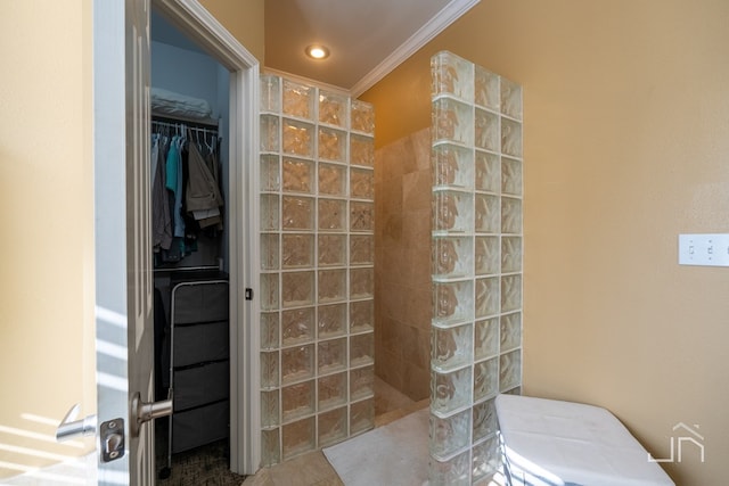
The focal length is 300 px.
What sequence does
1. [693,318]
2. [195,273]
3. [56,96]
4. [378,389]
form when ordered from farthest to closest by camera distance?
[378,389] → [195,273] → [693,318] → [56,96]

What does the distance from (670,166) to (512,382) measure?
3.75 feet

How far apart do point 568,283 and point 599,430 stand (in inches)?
22.8

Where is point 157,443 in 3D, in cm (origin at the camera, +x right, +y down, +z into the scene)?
(-124, 120, 181)

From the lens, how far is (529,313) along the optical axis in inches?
60.5

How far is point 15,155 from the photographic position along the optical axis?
725 millimetres

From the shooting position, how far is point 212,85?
100 inches

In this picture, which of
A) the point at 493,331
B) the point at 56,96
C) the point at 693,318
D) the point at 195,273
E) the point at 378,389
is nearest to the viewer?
the point at 56,96

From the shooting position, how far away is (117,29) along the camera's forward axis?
434 mm

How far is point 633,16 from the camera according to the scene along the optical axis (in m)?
1.18

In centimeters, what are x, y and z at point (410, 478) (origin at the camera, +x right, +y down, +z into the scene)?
(23, 116, 149)

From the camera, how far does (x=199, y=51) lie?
98.3 inches

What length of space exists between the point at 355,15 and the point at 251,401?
2.45 meters

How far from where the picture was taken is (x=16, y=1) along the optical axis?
28.0 inches

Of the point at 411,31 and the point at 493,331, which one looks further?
the point at 411,31

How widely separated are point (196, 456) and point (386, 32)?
3023mm

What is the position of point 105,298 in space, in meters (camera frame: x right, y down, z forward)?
(-0.36, 0.08, 0.43)

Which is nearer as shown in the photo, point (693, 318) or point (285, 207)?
point (693, 318)

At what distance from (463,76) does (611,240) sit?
0.94 meters

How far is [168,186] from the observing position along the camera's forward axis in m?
2.04

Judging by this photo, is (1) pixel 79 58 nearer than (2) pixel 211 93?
Yes

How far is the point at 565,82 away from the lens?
54.6 inches

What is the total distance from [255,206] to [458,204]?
1011 mm
